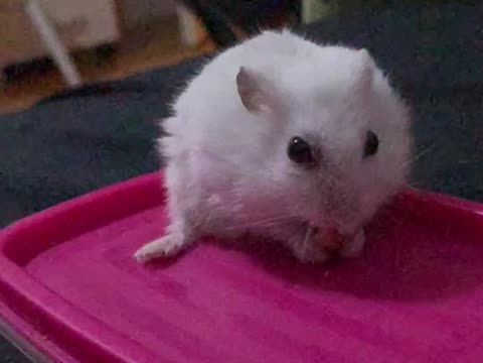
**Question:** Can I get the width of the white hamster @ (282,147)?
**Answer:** Approx. 56 mm.

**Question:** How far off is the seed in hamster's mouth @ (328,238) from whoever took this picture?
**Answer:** Approx. 367 mm.

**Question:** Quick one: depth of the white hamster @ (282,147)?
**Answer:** Approx. 352 mm.

